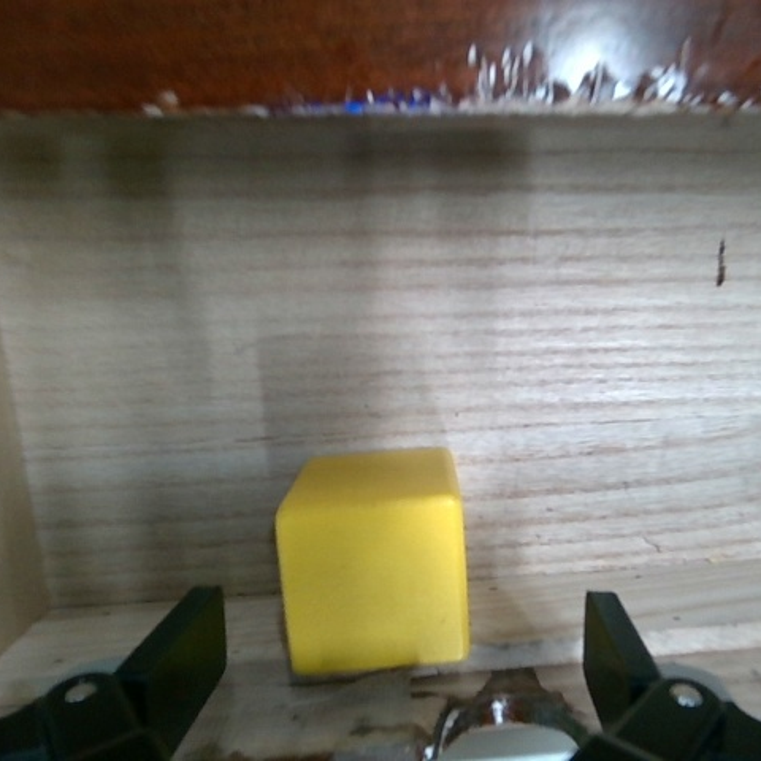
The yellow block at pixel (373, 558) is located 1.8 cm from the end effector's fingertips.
